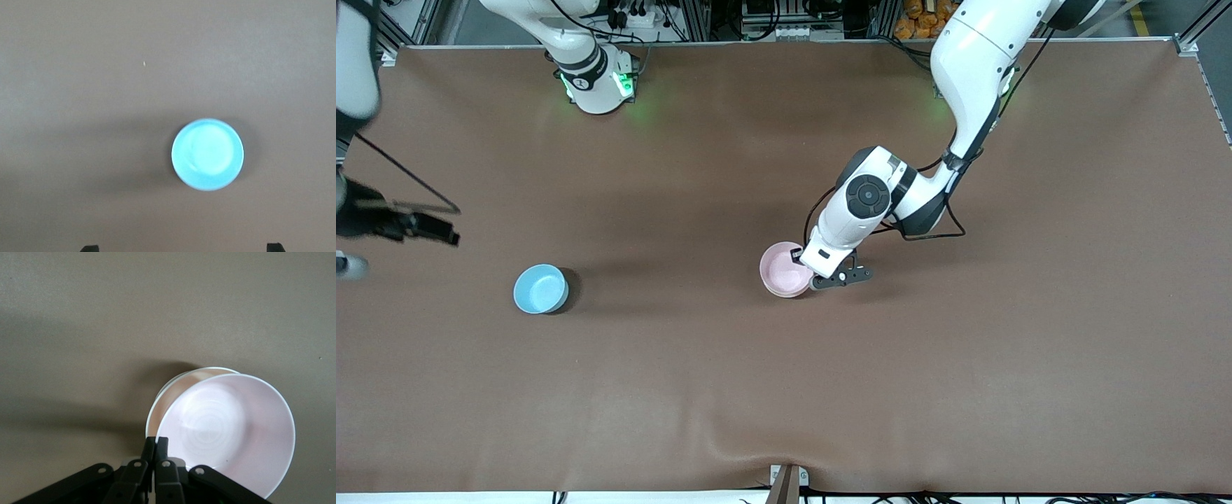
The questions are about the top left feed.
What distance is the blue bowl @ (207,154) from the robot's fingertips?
About 345 millimetres
